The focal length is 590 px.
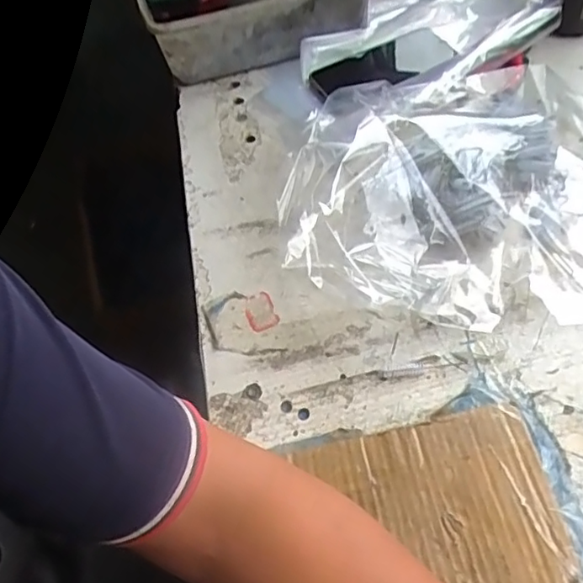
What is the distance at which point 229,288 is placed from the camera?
517 millimetres

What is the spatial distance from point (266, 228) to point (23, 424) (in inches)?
12.29

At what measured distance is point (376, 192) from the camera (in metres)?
0.552

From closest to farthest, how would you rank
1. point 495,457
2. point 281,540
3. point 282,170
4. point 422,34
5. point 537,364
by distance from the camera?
point 281,540 → point 495,457 → point 537,364 → point 282,170 → point 422,34

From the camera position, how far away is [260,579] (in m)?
0.321

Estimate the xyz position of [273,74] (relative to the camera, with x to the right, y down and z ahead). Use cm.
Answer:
(-2.1, -25.6, 68.6)

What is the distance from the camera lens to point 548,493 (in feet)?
1.257

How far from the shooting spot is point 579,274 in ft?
1.553

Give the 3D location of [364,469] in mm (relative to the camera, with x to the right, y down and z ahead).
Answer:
(51, 123, 409)

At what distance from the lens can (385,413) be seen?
433mm

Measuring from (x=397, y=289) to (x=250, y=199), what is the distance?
0.666ft

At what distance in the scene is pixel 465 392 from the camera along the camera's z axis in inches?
16.95

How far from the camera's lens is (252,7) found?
64.0cm

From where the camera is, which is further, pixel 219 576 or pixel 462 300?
pixel 462 300

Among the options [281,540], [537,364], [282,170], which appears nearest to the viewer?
[281,540]

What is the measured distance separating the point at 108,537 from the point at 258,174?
0.383 m

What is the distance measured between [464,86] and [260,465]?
0.429 m

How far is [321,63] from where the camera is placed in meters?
0.684

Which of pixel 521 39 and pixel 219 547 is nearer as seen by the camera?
pixel 219 547

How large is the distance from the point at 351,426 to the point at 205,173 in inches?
12.05

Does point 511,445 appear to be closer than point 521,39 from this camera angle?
Yes

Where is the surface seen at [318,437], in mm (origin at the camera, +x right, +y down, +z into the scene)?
(20, 106, 429)

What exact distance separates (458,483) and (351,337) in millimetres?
137
